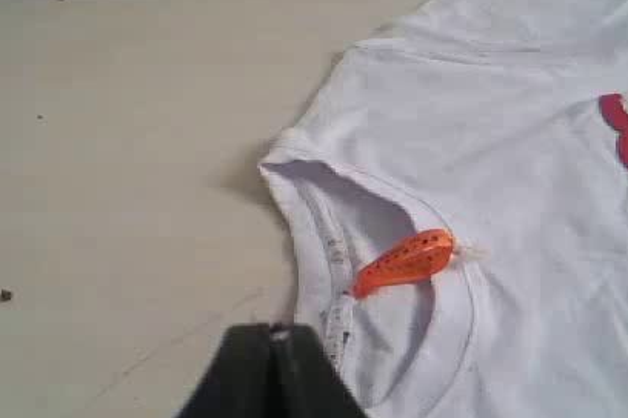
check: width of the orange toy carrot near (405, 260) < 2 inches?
yes
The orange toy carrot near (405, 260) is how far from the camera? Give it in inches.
13.5 inches
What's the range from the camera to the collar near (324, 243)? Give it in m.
0.385 metres
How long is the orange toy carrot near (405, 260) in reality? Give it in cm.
5.2 centimetres
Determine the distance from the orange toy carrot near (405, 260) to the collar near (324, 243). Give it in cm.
5.3 centimetres
